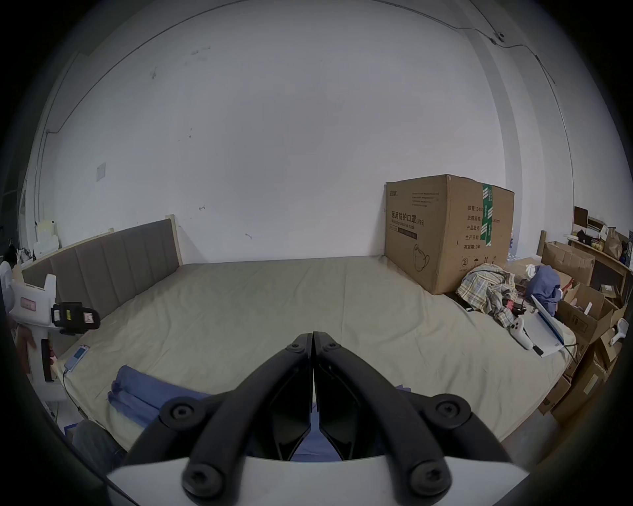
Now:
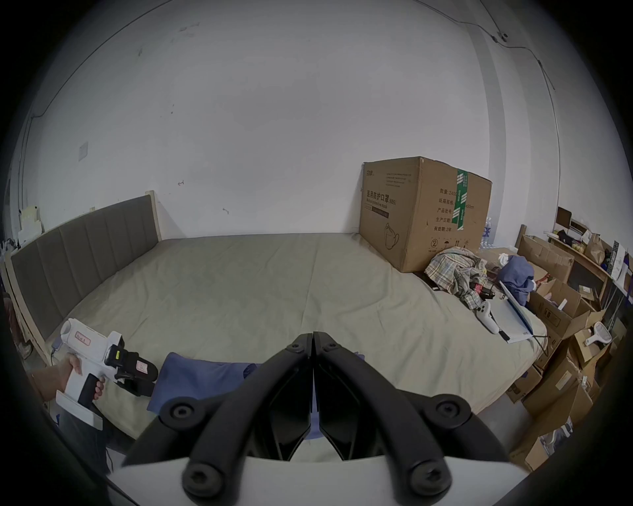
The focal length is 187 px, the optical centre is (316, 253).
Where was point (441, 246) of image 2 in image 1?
[471, 264]
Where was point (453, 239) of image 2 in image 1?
[482, 256]
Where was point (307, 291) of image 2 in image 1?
[341, 320]
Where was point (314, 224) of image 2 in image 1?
[339, 247]
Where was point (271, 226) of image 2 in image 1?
[295, 251]
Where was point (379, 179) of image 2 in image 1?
[404, 199]
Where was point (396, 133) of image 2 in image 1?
[415, 150]
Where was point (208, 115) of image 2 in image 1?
[227, 139]
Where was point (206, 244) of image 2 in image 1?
[230, 270]
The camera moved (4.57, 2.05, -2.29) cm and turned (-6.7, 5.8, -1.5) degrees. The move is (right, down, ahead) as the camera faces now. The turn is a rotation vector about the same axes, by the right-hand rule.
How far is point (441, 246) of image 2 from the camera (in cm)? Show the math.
In image 1: (471, 264)
Lens distortion: too large to triangulate
Estimated depth ≈ 74.9 cm
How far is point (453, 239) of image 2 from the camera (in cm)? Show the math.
In image 1: (482, 256)
Lens distortion: too large to triangulate
Estimated depth ≈ 74.4 cm
